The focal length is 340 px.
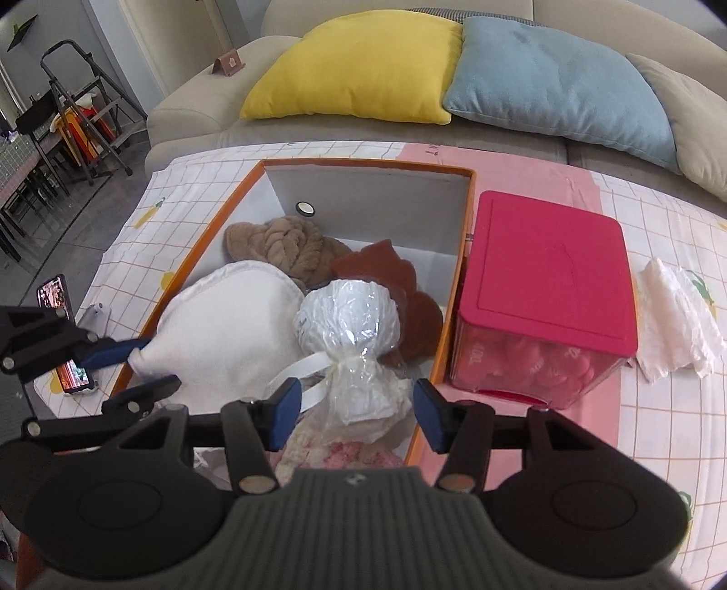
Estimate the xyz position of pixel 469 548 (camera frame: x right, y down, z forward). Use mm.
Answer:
(16, 36, 39)

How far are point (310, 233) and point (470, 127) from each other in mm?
346

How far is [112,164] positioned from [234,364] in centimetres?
249.5

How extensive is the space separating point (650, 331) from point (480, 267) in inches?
8.80

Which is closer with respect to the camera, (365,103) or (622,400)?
(622,400)

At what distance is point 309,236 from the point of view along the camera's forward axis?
34.0 cm

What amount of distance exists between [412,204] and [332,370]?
0.179 m

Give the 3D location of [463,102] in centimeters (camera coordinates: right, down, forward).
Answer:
(15.8, -30.7, 43.1)

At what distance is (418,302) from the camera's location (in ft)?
0.876

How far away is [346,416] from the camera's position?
20.2 centimetres

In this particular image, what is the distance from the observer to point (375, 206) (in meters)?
0.327

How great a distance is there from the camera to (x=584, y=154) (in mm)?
440

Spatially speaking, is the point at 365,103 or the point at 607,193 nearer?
the point at 607,193

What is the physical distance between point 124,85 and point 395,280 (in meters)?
2.411

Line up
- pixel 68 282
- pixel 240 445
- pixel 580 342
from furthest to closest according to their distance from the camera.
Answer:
pixel 68 282 → pixel 580 342 → pixel 240 445

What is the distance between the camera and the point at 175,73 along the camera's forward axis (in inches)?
69.88

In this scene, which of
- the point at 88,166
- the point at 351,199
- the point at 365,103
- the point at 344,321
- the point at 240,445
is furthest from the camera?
the point at 88,166

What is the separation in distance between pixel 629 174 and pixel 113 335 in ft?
2.756

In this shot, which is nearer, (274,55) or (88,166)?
(274,55)

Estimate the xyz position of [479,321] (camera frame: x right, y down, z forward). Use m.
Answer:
(0.067, 0.009, 0.182)

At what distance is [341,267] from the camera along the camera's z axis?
1.023 ft

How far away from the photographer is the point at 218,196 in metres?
0.498

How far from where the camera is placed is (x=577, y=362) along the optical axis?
0.190 metres
